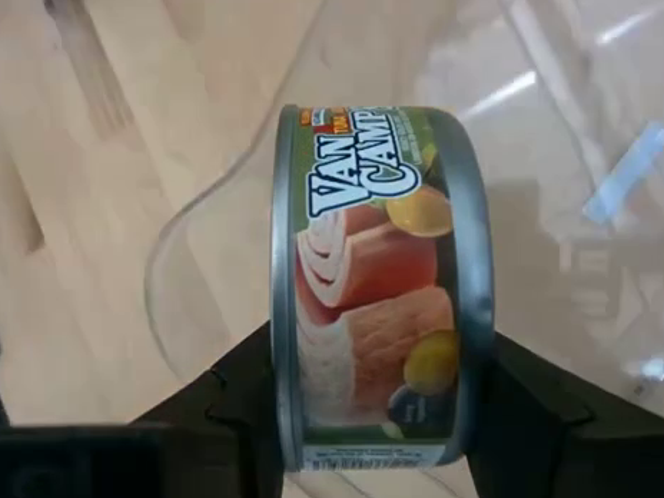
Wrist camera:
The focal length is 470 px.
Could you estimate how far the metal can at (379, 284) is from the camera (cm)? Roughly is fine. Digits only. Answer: 8
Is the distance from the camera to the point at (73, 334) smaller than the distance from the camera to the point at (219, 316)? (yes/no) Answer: No.
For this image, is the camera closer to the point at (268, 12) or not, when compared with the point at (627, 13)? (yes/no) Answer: No.
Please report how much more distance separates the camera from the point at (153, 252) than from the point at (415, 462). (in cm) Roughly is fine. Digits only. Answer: 17
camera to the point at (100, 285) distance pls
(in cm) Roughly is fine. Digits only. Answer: 28
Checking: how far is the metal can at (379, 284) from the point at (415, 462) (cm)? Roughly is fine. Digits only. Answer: 4
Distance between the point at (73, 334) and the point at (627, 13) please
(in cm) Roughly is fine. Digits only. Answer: 34
